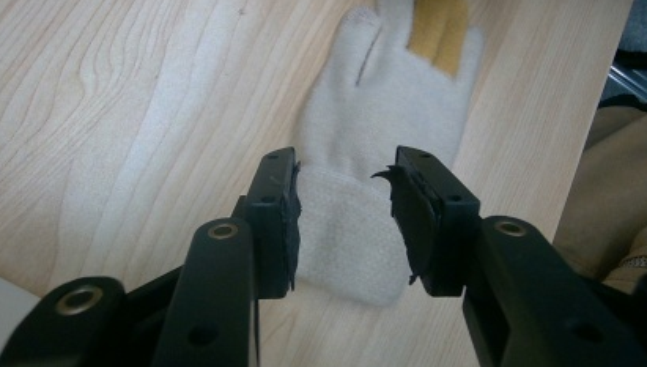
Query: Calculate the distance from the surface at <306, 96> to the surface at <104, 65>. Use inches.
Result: 4.3 in.
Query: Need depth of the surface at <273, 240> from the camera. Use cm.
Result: 8.0 cm.
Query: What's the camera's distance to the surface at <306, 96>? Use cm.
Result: 20.0 cm.
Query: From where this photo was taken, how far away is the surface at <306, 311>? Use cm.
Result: 17.7 cm.
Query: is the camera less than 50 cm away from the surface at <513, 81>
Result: Yes.
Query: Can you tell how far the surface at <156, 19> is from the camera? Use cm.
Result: 19.0 cm.
